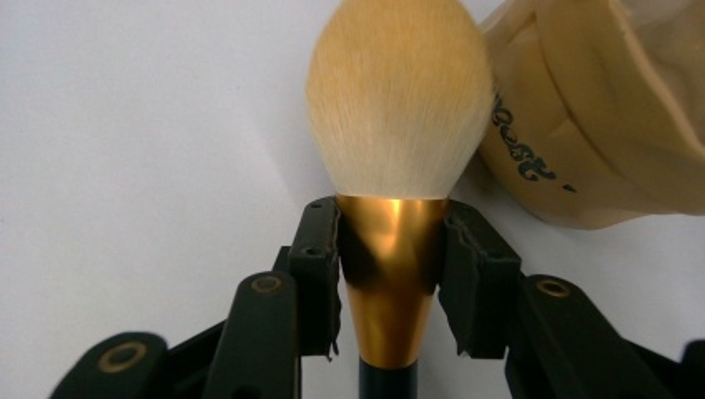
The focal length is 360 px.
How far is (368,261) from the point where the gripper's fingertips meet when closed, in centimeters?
3.1

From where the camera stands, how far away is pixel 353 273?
0.283 feet

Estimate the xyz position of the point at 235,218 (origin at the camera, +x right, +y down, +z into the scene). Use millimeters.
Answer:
(-42, 7, 131)

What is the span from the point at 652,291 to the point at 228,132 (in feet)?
0.551

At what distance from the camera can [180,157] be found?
0.443ft

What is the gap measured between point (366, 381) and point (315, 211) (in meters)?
0.045

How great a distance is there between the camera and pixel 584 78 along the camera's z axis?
0.240 ft

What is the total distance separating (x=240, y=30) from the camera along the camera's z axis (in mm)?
142

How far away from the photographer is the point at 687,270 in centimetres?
13.3

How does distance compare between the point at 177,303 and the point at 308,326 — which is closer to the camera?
the point at 308,326

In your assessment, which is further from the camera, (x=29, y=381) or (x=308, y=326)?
(x=29, y=381)

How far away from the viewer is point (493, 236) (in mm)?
78

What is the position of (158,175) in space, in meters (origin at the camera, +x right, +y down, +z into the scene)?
(-0.072, -0.009, 0.134)

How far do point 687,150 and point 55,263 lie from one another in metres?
0.181

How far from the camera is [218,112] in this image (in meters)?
0.137

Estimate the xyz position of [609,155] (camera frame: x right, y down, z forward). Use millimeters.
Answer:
(56, -10, 78)

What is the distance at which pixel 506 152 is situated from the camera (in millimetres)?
111

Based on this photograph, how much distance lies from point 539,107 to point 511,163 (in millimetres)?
27

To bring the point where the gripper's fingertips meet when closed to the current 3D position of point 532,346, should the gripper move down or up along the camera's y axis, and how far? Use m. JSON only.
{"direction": "down", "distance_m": 0.019}

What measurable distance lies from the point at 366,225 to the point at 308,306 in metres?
0.022

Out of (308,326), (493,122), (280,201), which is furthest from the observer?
(280,201)

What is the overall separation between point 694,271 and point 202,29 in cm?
20.9

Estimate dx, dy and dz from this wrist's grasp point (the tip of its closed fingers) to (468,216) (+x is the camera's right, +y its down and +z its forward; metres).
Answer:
(0.019, -0.002, -0.025)

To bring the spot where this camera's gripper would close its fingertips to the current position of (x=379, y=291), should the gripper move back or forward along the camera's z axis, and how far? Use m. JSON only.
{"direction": "back", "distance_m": 0.030}

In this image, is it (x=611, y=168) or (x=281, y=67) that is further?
(x=281, y=67)

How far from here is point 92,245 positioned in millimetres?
130

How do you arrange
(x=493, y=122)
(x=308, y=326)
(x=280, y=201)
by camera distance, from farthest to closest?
(x=280, y=201) → (x=493, y=122) → (x=308, y=326)
